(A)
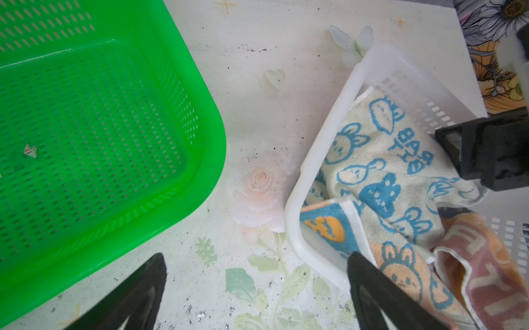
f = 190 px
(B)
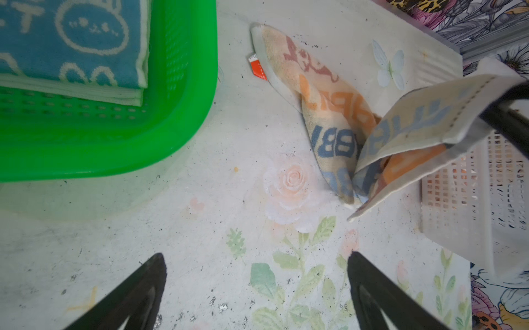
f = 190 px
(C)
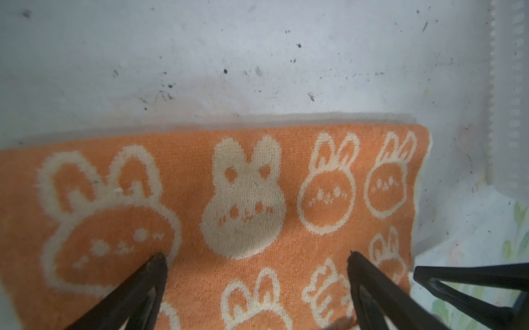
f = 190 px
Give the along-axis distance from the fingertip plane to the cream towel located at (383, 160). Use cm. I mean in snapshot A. 14.3 cm
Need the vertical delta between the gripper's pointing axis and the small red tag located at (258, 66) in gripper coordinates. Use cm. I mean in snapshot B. Up 7.9 cm
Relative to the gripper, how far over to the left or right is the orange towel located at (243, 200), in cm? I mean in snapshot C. Left 0.7 cm
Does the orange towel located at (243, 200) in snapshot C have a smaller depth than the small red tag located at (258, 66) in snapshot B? Yes
